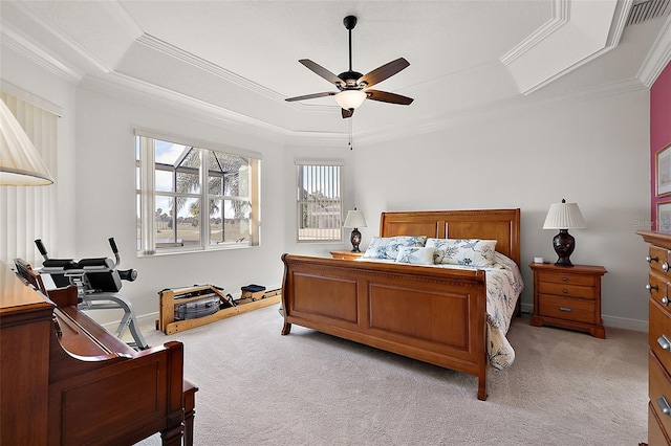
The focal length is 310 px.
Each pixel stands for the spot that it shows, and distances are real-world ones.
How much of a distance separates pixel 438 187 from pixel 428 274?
8.82 feet

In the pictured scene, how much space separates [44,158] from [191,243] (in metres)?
1.87

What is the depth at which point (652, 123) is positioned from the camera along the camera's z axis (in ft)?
10.9

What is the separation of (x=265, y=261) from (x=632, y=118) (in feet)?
16.9

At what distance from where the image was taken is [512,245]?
3996 mm

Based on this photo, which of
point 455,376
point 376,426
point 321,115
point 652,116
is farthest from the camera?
point 321,115

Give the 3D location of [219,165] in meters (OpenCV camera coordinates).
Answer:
(-1.77, -0.87, 4.79)

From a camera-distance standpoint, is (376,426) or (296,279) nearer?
(376,426)

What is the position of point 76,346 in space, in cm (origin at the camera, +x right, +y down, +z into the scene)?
(-84, 40, 102)

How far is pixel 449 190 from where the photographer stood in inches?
184

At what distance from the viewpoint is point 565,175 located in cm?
383

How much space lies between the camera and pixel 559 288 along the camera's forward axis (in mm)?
3436

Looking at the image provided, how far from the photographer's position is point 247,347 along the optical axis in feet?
10.0

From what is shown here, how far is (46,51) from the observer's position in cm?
279

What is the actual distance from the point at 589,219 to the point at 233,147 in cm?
482

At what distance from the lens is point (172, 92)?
149 inches

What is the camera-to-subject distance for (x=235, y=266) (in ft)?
15.8

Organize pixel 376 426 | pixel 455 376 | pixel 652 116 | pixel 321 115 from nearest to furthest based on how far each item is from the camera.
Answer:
pixel 376 426, pixel 455 376, pixel 652 116, pixel 321 115

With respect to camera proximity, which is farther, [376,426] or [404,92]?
[404,92]

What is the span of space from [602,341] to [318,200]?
4250 millimetres

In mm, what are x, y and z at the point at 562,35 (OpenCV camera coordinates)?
(2183, -1810, 3012)

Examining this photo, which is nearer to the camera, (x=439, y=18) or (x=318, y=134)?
(x=439, y=18)

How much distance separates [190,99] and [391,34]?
260 centimetres
